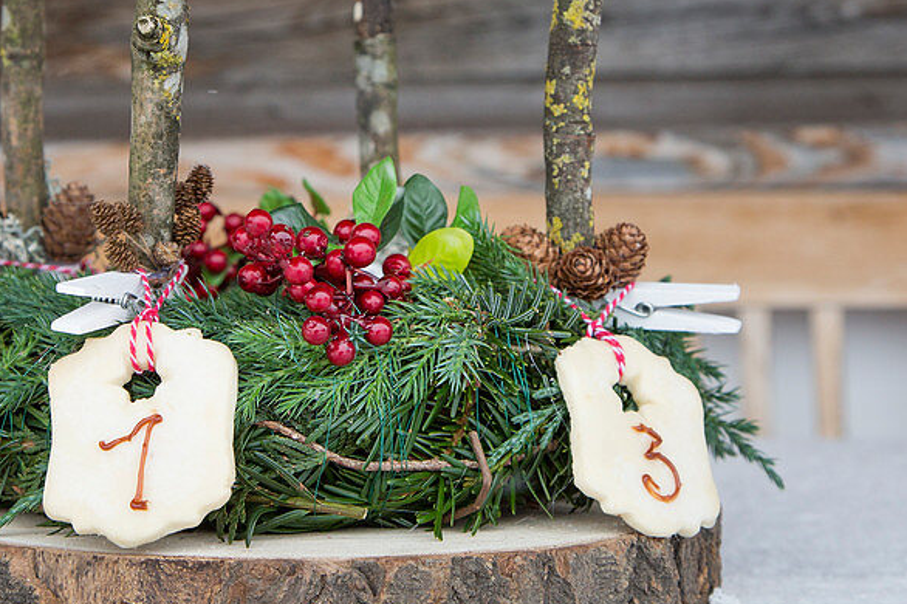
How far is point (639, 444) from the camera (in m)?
0.706
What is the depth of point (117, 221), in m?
0.719
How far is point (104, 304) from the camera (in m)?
0.701
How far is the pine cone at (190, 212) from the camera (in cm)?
78.0
